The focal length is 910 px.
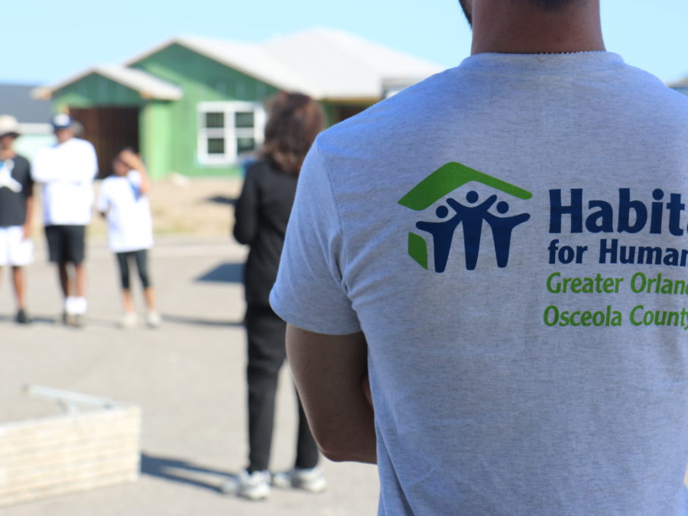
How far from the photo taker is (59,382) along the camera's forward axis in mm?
7473

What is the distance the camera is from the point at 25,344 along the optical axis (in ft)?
29.9

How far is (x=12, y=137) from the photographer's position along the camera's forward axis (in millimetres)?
10086

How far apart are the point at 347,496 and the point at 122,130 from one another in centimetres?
2733

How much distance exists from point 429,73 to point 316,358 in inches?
894

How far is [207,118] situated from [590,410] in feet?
96.3

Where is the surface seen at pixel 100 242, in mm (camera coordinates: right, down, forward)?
(-5436, -341, 20266)

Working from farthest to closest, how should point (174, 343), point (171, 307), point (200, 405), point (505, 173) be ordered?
point (171, 307) → point (174, 343) → point (200, 405) → point (505, 173)

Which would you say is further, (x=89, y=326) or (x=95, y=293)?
(x=95, y=293)

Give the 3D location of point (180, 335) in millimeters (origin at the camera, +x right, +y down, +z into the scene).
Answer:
(-1732, 815, 9586)

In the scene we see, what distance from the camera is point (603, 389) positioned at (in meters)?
1.41

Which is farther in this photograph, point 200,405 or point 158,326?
point 158,326

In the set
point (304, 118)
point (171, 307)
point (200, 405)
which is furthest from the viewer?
point (171, 307)

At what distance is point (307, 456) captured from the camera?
509 centimetres

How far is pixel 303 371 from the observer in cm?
172

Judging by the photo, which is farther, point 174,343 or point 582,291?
point 174,343

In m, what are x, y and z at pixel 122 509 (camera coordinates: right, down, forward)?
(-1.18, 1.34, 4.83)

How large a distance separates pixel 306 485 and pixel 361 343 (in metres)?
3.65

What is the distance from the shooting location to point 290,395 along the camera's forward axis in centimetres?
716

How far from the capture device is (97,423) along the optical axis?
16.7 feet

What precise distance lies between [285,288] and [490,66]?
517mm

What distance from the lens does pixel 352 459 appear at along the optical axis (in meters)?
1.84

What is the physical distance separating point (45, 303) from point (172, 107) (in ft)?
63.3
